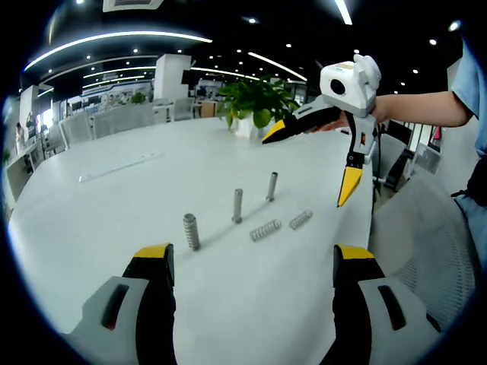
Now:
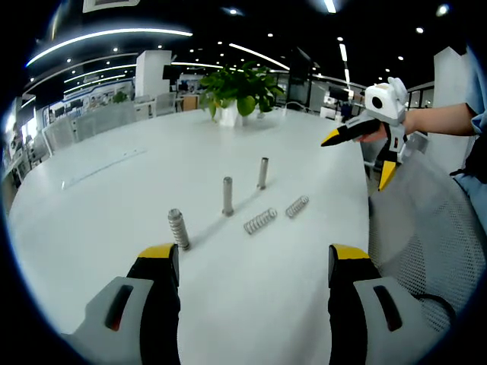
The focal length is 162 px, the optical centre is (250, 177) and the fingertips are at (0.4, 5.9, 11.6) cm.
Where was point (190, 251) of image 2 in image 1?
[198, 253]
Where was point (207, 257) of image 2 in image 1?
[214, 260]
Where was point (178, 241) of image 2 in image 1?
[189, 243]
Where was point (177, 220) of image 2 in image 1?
[191, 223]
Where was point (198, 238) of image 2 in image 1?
[207, 241]
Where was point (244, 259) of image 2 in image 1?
[247, 263]
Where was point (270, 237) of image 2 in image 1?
[274, 246]
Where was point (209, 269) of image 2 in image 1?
[214, 270]
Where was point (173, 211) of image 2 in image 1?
[188, 215]
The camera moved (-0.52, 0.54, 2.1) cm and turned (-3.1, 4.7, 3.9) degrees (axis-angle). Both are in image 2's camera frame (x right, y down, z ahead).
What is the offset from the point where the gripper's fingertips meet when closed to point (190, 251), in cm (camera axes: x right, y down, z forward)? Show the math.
Same point in image 1: (198, 253)
Lens distortion: too large to triangulate
Depth ≈ 16.6 cm
Right of the camera ≈ -7.0 cm
Down from the camera ≈ 8.7 cm
From the fingertips = (right, down, depth) − fingertips = (-7.0, 8.7, 16.6) − (0.4, 5.9, 11.6) = (-7.4, 2.8, 5.0) cm
Is that point where the fingertips would close? no
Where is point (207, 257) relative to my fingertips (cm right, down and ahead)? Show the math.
Same point in image 1: (214, 260)
Lens distortion: too large to triangulate
Depth ≈ 16.2 cm
Right of the camera ≈ -4.9 cm
Down from the camera ≈ 9.1 cm
From the fingertips = (right, down, depth) − fingertips = (-4.9, 9.1, 16.2) − (0.4, 5.9, 11.6) = (-5.3, 3.2, 4.6) cm
Is that point where the fingertips would close? no
